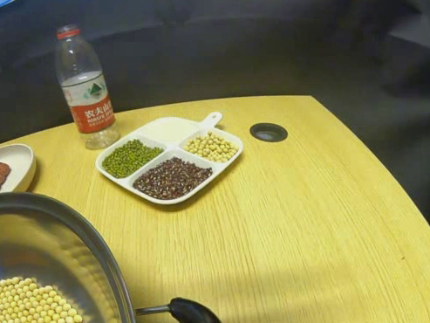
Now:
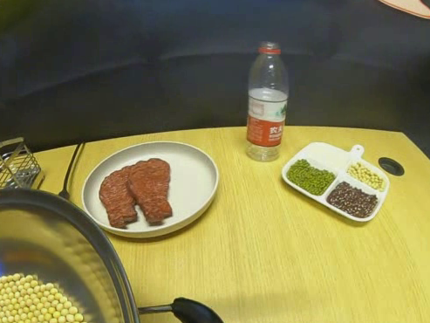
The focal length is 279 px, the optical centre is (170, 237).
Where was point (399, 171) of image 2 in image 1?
[280, 137]
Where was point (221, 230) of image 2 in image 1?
hidden
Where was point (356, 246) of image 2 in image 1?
[156, 238]
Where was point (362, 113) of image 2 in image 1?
[244, 78]
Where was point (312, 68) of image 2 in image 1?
[163, 38]
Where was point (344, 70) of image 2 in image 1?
[204, 31]
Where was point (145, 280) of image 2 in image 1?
out of view
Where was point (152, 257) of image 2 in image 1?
out of view
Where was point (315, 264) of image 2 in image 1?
hidden
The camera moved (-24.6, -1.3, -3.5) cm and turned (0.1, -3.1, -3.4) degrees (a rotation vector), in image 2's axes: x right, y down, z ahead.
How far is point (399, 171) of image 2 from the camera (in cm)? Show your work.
Match in image 1: (280, 137)
Lens distortion: too large to triangulate
Estimated depth: about 38.2 cm
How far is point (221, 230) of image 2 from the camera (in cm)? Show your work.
Match in image 1: hidden, so can't triangulate
Estimated depth: about 37.3 cm
